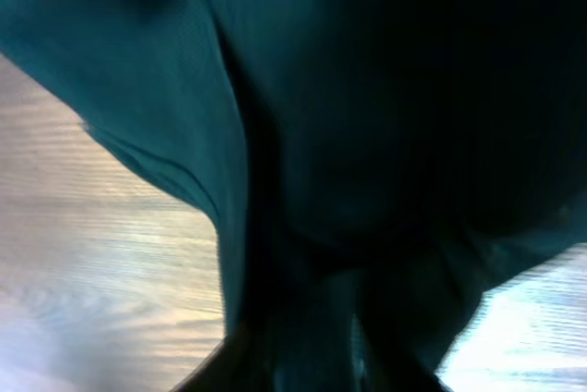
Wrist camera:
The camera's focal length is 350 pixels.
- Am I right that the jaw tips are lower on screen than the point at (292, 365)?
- No.
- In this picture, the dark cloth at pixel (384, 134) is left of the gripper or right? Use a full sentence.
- With the gripper as reference, the dark cloth at pixel (384, 134) sits to the right.
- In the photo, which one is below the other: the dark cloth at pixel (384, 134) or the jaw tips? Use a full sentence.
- In the photo, the jaw tips are below the dark cloth at pixel (384, 134).
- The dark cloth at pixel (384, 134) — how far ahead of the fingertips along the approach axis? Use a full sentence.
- Moving straight along its axis, the tool tip reaches the level of the dark cloth at pixel (384, 134) after 8.5 cm.
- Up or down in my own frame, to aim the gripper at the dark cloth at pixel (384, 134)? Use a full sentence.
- For pointing at the dark cloth at pixel (384, 134), the required vertical shift in the tool frame is up.
